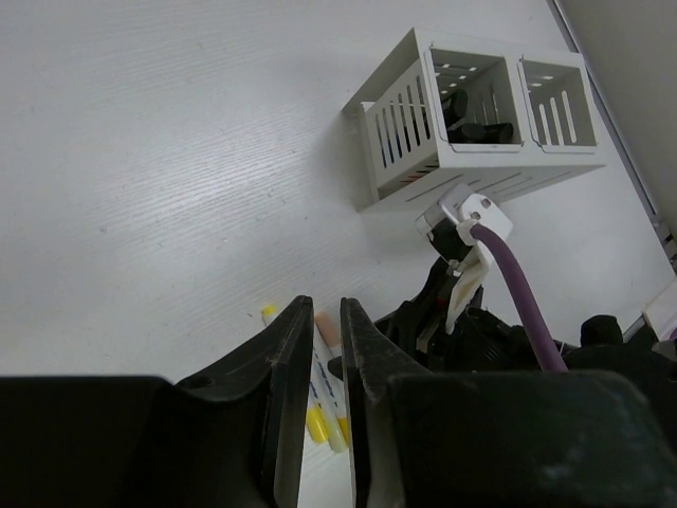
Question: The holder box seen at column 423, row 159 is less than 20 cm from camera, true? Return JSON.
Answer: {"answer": false}

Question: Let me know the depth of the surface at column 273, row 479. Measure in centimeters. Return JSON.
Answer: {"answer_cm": 7}

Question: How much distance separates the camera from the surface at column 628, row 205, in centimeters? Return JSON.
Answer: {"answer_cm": 58}

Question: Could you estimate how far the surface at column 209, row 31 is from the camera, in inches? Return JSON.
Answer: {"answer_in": 14}

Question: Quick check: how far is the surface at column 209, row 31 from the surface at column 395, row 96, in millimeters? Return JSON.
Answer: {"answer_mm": 180}

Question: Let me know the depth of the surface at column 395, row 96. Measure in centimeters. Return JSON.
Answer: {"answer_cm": 34}

